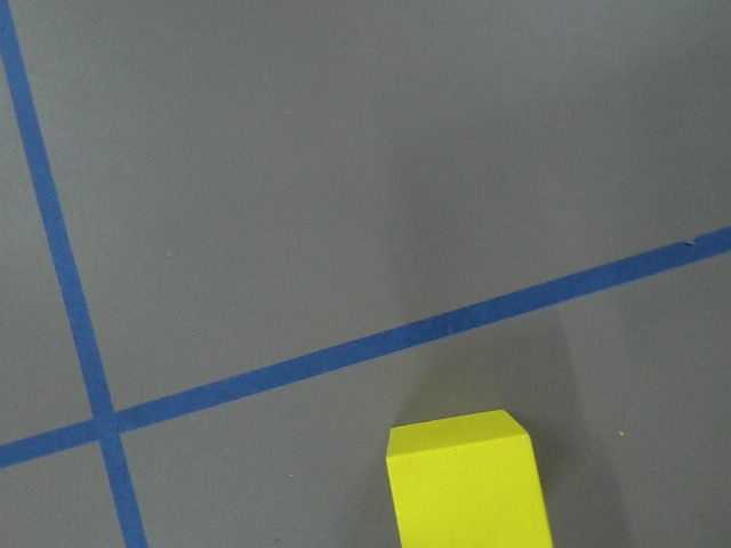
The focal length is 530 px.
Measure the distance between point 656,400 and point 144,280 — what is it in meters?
0.235

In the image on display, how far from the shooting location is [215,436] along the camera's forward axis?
243mm

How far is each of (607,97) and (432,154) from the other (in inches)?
3.17

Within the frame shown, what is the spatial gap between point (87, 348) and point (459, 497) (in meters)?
0.182

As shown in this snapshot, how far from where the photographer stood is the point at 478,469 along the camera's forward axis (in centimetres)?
18.1

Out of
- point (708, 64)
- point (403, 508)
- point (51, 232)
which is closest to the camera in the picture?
point (403, 508)

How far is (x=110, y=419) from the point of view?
0.247 metres

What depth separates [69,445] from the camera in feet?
0.815

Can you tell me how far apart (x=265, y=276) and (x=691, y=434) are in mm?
197

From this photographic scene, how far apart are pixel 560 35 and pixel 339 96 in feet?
0.336

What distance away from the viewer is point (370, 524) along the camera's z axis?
23.5 centimetres

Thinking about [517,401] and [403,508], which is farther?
[517,401]

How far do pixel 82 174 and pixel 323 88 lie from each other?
123 mm

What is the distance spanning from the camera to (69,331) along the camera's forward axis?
0.823 feet

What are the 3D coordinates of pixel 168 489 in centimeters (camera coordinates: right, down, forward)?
(-9.1, 9.8, 24.4)

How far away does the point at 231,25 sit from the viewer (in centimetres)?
25.0

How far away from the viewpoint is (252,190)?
246 millimetres

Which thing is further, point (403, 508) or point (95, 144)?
point (95, 144)

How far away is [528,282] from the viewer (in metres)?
0.233

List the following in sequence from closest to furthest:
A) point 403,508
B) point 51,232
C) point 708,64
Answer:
point 403,508, point 708,64, point 51,232

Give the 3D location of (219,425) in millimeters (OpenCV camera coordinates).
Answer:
(-67, 68, 243)

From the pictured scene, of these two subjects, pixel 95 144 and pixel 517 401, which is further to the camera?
pixel 95 144

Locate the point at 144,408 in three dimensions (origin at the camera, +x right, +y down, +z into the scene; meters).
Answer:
(-0.103, 0.061, 0.246)
